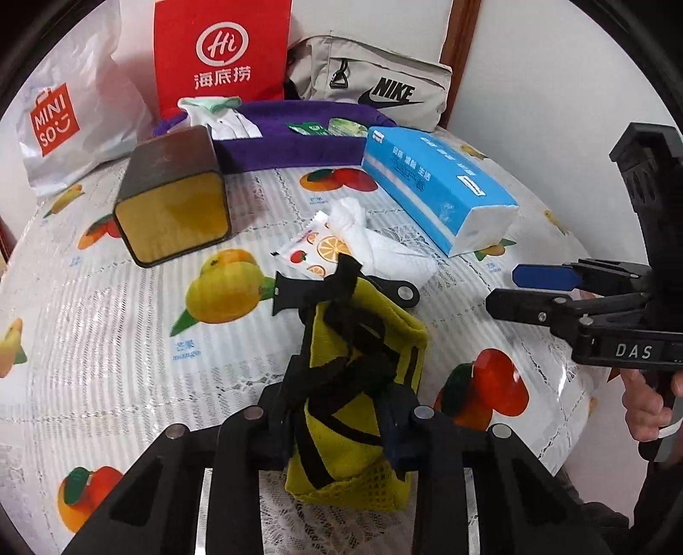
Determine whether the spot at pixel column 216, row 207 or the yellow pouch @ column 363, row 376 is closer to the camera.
The yellow pouch @ column 363, row 376 sits closer.
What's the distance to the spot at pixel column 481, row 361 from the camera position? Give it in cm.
I'd say 15.1 cm.
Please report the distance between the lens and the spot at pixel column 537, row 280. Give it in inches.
6.3 in, roughly.
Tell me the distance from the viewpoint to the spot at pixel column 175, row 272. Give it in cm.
Around 16.2 cm.
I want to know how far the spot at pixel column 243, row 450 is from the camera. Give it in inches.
I'd say 2.3 in.
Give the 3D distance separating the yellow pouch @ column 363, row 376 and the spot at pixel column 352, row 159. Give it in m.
It comes to 0.265 m.
